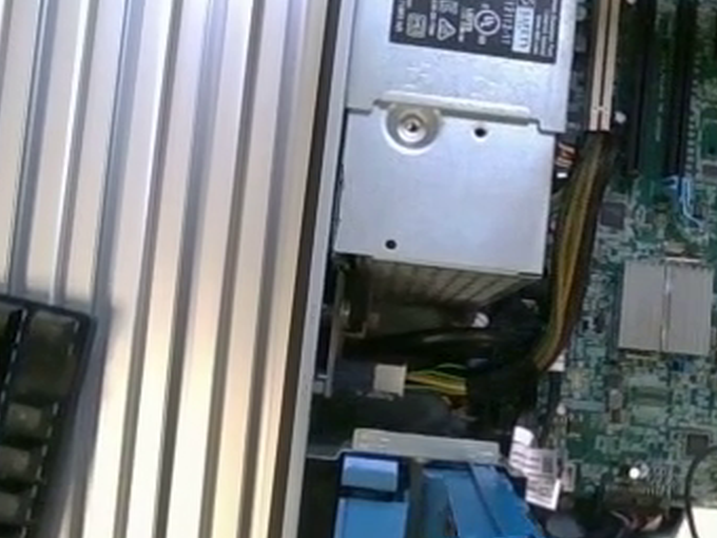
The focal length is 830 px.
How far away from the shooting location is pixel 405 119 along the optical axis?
0.809 ft

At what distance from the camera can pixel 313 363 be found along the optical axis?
235 millimetres

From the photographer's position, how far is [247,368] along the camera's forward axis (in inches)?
16.02

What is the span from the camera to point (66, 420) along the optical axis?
0.39 metres

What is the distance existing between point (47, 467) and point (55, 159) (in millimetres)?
146

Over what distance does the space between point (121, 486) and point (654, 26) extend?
0.34 m

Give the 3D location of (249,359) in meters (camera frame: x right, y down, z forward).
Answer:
(-0.052, 0.044, 0.407)

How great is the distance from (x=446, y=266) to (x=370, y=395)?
0.07 m

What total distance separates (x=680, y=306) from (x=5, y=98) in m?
0.34

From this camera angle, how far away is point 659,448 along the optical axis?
37.4cm

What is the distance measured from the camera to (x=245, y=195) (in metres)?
0.42

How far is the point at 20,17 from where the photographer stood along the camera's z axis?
0.43 m

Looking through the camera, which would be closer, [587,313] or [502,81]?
[502,81]

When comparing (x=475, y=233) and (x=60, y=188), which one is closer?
(x=475, y=233)

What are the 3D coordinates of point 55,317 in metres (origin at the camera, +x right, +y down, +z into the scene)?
(-0.133, 0.022, 0.381)

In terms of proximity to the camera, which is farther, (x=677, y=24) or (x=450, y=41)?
(x=677, y=24)

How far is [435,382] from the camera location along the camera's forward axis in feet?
1.02
